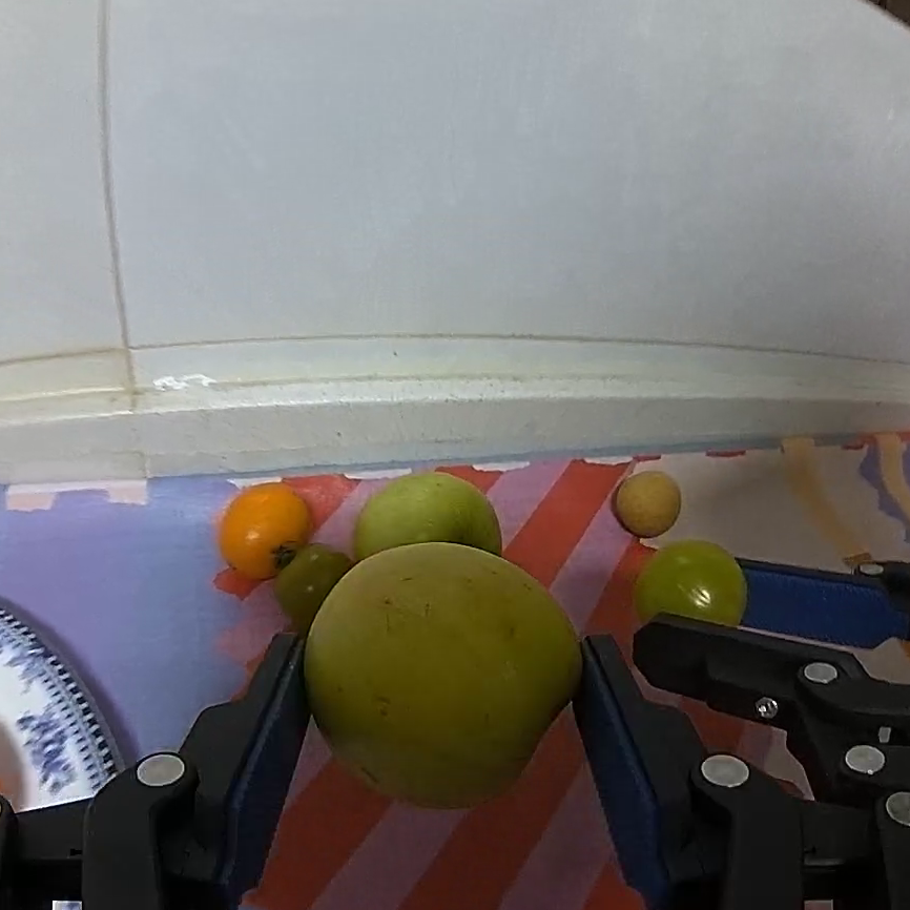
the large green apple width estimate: 4.4 centimeters.
